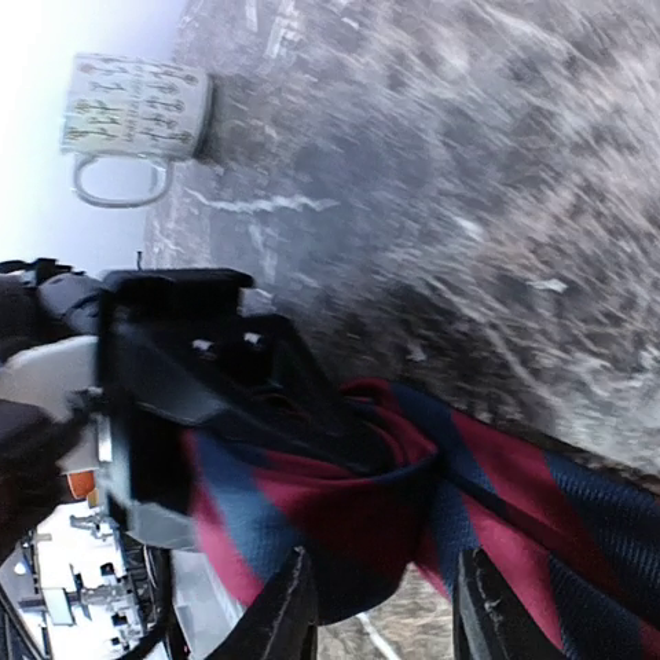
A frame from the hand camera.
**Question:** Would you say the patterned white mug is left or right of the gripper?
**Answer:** Left, as far as I can tell.

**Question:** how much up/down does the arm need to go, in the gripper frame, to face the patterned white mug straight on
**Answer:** Offset is 111 millimetres up.

